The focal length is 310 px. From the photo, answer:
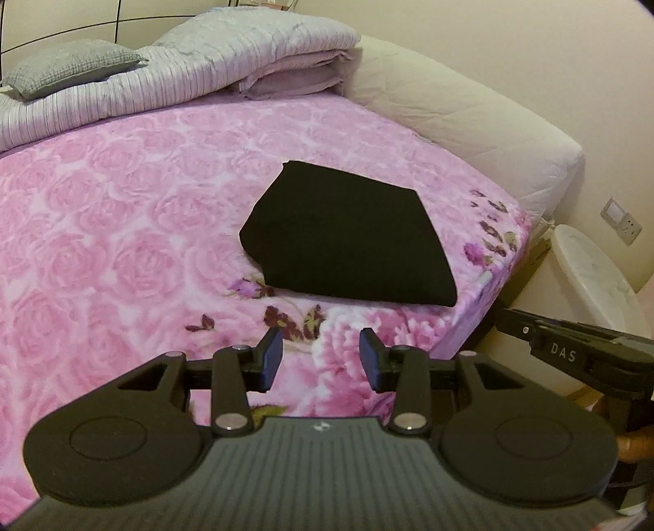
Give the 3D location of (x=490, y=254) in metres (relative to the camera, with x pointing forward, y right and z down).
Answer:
(0.517, 0.317, -0.020)

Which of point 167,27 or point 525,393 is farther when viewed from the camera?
point 167,27

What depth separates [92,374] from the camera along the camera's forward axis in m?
0.208

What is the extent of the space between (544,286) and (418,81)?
763 mm

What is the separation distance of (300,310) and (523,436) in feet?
0.975

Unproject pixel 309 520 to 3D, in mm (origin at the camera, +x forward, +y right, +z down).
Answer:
(36, -2, 41)

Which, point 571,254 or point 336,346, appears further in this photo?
point 571,254

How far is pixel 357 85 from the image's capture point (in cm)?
99.8

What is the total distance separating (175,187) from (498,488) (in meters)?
0.525

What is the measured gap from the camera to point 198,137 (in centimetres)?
58.3

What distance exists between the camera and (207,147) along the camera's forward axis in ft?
1.844

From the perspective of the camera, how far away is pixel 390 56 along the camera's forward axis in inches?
35.44

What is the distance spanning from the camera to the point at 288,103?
2.798ft

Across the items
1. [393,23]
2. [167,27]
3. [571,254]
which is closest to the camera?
[571,254]

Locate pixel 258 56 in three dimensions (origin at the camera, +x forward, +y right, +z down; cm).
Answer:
(72.5, -19.5, -61.7)

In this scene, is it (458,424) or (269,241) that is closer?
(458,424)

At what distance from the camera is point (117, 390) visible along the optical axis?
0.062 metres

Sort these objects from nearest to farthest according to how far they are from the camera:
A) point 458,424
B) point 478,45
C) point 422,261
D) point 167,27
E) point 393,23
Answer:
point 458,424, point 422,261, point 478,45, point 393,23, point 167,27

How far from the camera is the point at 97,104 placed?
20.06 inches

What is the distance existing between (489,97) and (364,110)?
0.437 m

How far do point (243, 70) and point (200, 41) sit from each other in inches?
9.75

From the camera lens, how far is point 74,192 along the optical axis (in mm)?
379

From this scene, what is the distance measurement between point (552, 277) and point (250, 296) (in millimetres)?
747
